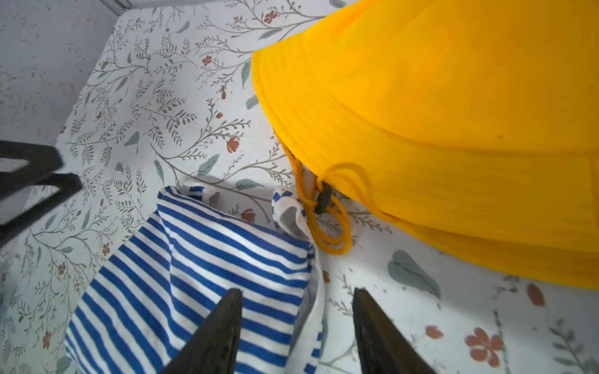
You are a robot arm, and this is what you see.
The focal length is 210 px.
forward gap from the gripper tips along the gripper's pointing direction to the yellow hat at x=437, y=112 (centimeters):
7
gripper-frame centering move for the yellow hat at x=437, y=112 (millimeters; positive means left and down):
(-89, -65)
